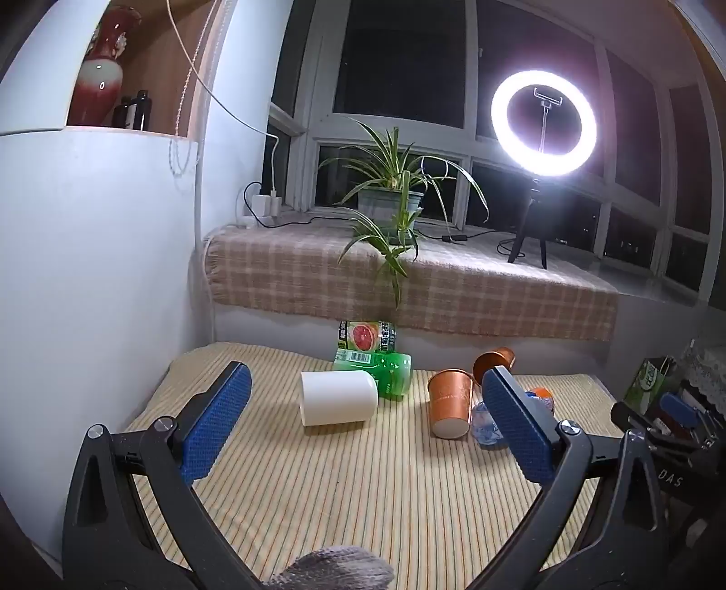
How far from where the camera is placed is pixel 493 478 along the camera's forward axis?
0.851ft

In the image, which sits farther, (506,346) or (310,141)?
(310,141)

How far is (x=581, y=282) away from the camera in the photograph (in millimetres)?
476

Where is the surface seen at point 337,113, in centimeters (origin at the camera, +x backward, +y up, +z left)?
(-104.9, 75.7, 11.6)

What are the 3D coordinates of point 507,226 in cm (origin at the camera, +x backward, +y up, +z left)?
(-119.5, 29.0, -68.7)

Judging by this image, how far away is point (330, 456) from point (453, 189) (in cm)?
116.8

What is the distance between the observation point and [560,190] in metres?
1.11

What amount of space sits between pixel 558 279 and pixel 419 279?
0.30m

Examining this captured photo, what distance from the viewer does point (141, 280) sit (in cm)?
34.2

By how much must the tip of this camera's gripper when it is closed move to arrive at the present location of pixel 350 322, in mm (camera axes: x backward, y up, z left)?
(-360, -27, 23)

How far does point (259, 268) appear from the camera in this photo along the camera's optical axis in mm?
492

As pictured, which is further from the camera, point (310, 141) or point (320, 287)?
point (310, 141)

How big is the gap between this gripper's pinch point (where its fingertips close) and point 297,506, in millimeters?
223

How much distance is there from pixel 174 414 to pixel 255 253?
314 mm

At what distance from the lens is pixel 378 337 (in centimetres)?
45.3

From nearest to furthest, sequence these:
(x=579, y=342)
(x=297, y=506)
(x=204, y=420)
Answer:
(x=204, y=420) → (x=297, y=506) → (x=579, y=342)

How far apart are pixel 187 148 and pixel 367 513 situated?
615mm

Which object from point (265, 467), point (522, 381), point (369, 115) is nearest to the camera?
point (265, 467)

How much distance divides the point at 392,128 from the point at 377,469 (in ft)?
3.92

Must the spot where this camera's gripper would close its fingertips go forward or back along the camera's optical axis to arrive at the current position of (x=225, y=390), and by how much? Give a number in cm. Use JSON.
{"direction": "back", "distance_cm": 4.5}

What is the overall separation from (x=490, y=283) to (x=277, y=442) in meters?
0.43

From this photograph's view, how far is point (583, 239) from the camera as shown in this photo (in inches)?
46.08

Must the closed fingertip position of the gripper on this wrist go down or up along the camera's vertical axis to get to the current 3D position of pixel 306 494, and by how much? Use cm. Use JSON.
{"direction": "down", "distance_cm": 18.9}

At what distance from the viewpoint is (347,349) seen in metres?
0.46

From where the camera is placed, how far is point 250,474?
0.24 m

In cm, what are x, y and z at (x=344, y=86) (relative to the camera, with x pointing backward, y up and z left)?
(-102.3, 90.9, 9.0)
